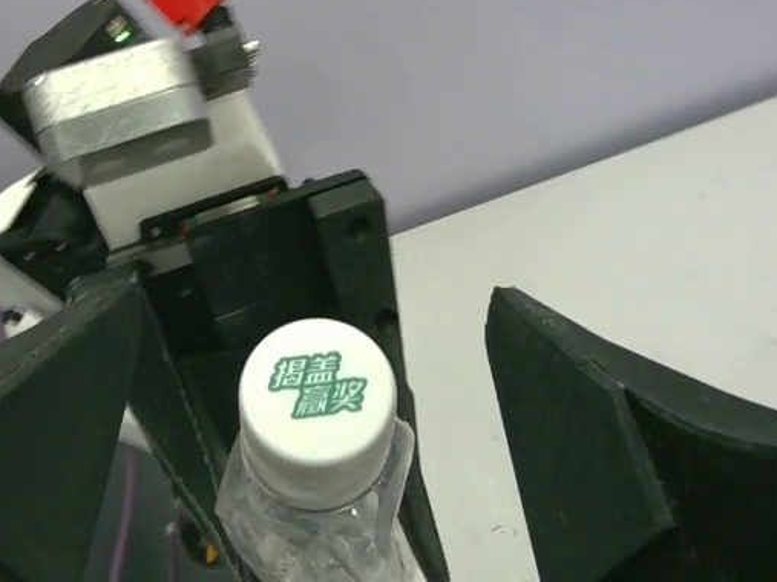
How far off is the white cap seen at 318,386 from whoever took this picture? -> Around 12.5 centimeters.
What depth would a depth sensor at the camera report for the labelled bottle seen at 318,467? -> Around 11.8 centimeters.
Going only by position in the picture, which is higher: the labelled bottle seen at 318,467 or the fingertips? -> The fingertips.
